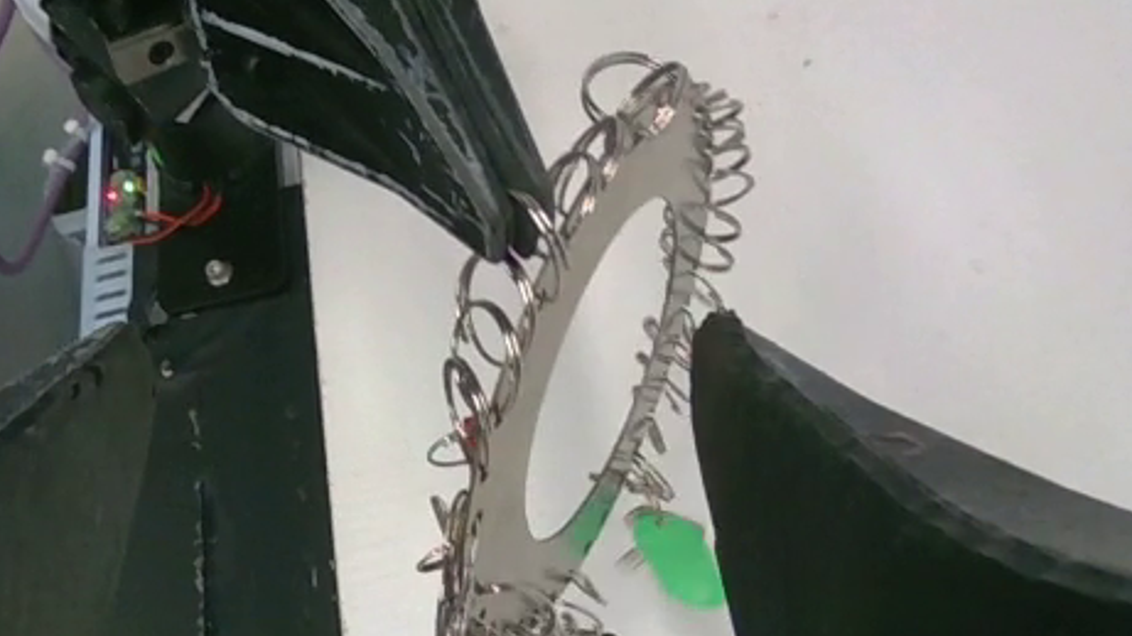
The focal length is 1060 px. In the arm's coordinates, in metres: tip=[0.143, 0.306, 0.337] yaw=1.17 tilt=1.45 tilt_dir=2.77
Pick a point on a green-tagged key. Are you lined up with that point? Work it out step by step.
Green-tagged key: pixel (669, 539)
Spot straight below the gripper: (487, 465)
Error right in the image ≈ 0.031 m
Error up in the image ≈ 0.053 m (as if seen from straight overhead; perspective puts the point's pixel below the landing spot)
Image right, in the arm's axes = (cos(yaw), sin(yaw)) = (cos(1.17), sin(1.17)) = (0.390, 0.921)
Image up, in the arm's axes = (-sin(yaw), cos(yaw)) = (-0.921, 0.390)
Move = error right × image right + error up × image up = 0.031 × (0.390, 0.921) + 0.053 × (-0.921, 0.390) = (-0.037, 0.049) m
Goal = tip + move = (0.143, 0.306) + (-0.037, 0.049) = (0.106, 0.355) m
Length of the move = √((-0.037)² + 0.049²) = 0.061 m
Lined up (within 0.02 m)? 0.061 ≥ 0.02, so no
